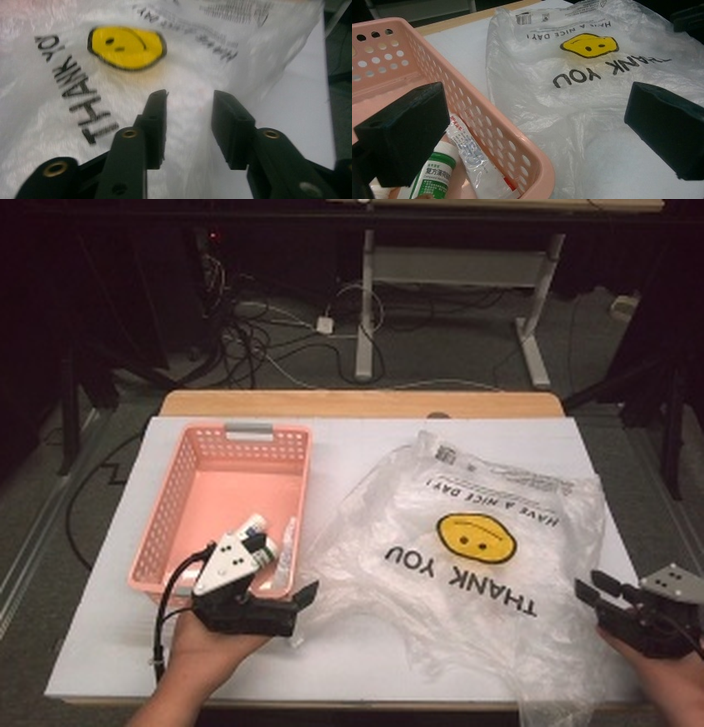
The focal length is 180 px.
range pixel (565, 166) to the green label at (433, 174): 12.6 centimeters
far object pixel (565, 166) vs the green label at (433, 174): Pixel (565, 166)
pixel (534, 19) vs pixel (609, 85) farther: Pixel (534, 19)
